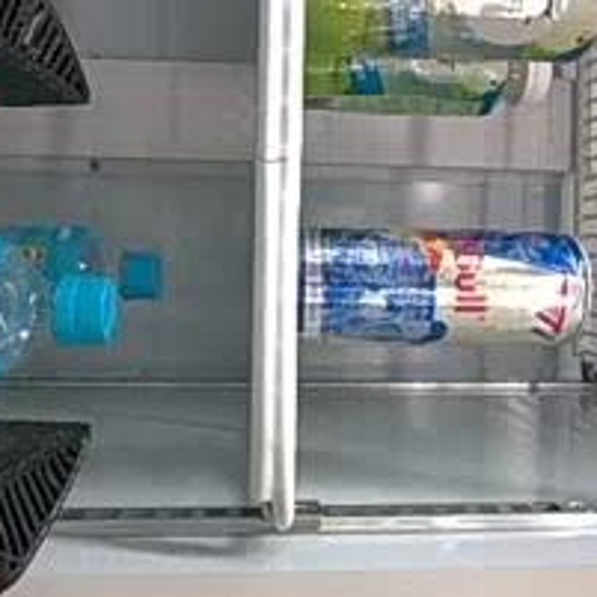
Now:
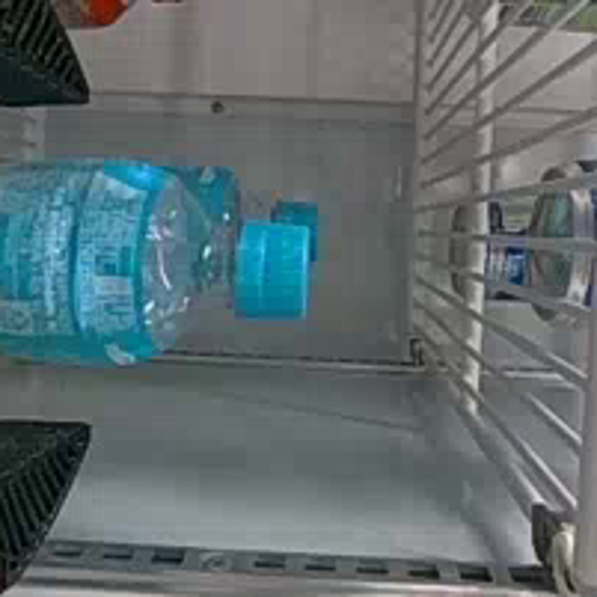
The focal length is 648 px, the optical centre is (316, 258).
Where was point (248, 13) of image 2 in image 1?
[117, 87]
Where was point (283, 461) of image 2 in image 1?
[118, 456]
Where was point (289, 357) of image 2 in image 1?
[158, 379]
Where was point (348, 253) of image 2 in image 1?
[210, 289]
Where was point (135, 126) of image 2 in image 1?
[20, 184]
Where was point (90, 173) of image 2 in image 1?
out of view
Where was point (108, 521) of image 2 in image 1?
out of view
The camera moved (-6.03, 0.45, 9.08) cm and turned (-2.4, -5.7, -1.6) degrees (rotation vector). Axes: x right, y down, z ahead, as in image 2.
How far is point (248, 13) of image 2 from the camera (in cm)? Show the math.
In image 1: (117, 87)
Lens distortion: small
Corrected for the turn = (117, 87) rotated by (2.4, 5.7, 1.6) degrees = (189, 58)
Parallax in x = 189 − 248 = -59 px
Pixels from centre = 189 − 316 = -127 px
Depth = (focal length × move right − pixels from centre × move ahead) / parallax = (648 × (-6.03) − (-127) × 9.08) / (-59) = (-3907.44 − (-1153.16)) / (-59) = -2754.28 / (-59) = 46.7 cm
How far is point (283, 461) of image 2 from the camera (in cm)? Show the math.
In image 1: (118, 456)
Lens distortion: small
Corrected for the turn = (118, 456) rotated by (2.4, 5.7, 1.6) degrees = (184, 418)
Parallax in x = 184 − 283 = -99 px
Pixels from centre = 184 − 316 = -132 px
Depth = (focal length × move right − pixels from centre × move ahead) / parallax = (648 × (-6.03) − (-132) × 9.08) / (-99) = (-3907.44 − (-1198.56)) / (-99) = -2708.88 / (-99) = 27.4 cm
